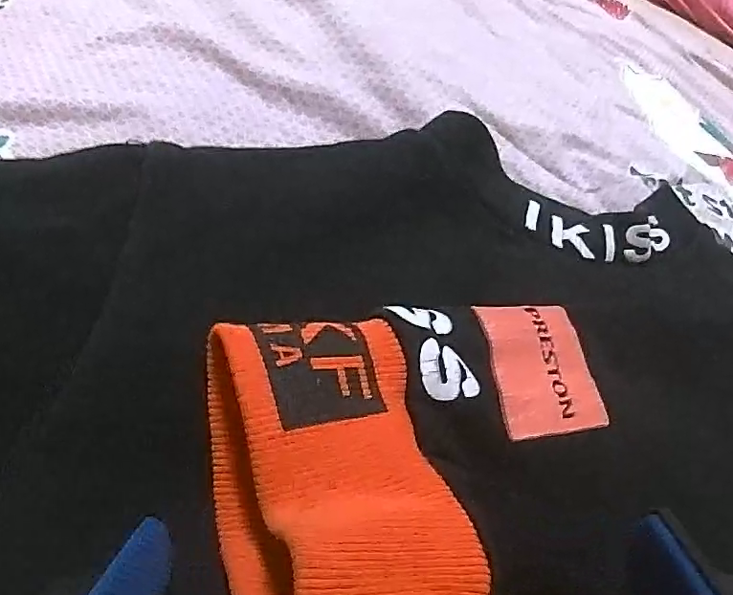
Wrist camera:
The small black sweater located at (227, 286) is at a depth of 154 millimetres.
The pink strawberry sheet located at (208, 9) sits 254 millimetres from the camera.
The nearer to the camera, of point (611, 520) and point (646, 347), is point (611, 520).
